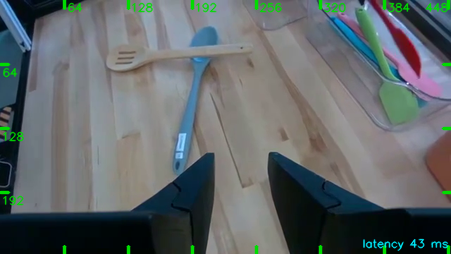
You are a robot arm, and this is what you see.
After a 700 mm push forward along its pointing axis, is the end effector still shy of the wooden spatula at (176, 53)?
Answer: No
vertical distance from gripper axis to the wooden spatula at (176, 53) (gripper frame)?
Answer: Estimate: 32 mm up.
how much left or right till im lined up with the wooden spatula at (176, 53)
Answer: 97 mm left, more or less.
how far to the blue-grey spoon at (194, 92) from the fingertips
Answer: 289 mm away.
